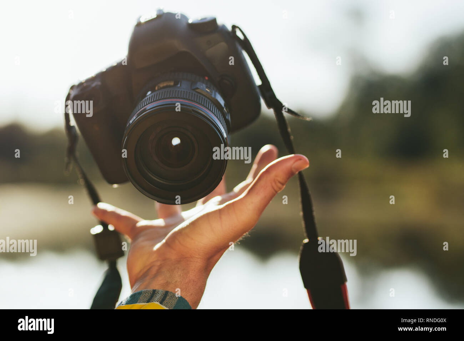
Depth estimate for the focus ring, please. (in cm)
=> 39.9
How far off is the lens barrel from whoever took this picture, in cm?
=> 41.4
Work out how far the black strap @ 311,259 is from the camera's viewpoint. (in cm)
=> 43.0
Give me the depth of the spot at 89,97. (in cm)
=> 45.1
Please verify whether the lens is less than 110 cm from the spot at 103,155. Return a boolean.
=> true
